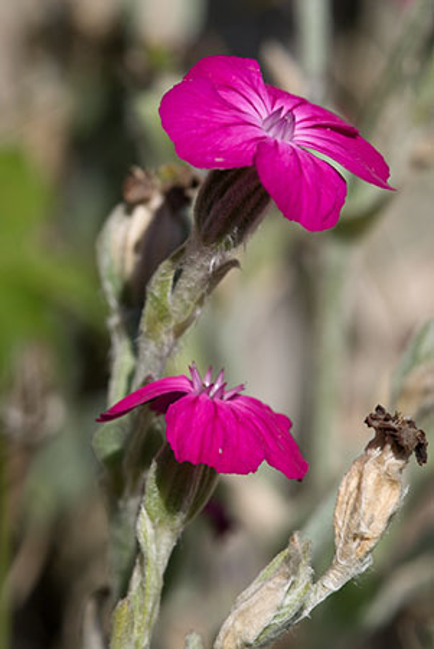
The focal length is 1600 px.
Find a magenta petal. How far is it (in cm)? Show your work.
Location: (208, 127)
Endpoints: (166, 93), (251, 163)
Size in pixels = √((251 − 166)² + (163 − 93)²) = 110 px
Actual size ≈ 1.4 cm
Depth = focal length × actual size / size in pixels = 1600 × 1.4 / 110 = 20.4 cm
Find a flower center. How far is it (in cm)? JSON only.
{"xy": [212, 385], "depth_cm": 20.9}
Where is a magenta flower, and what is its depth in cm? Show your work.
Location: (267, 137)
Endpoints: (172, 88), (388, 186)
Size in pixels = √((388 − 172)² + (186 − 88)²) = 237 px
Actual size ≈ 3.0 cm
Depth = focal length × actual size / size in pixels = 1600 × 3.0 / 237 = 20.3 cm
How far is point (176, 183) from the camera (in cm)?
24.2
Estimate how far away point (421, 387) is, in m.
0.255
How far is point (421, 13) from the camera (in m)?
0.288
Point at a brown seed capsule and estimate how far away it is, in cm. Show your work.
Location: (375, 485)
Endpoints: (342, 564), (403, 417)
Size in pixels = √((403 − 342)² + (564 − 417)²) = 159 px
Actual size ≈ 2.0 cm
Depth = focal length × actual size / size in pixels = 1600 × 2.0 / 159 = 20.1 cm
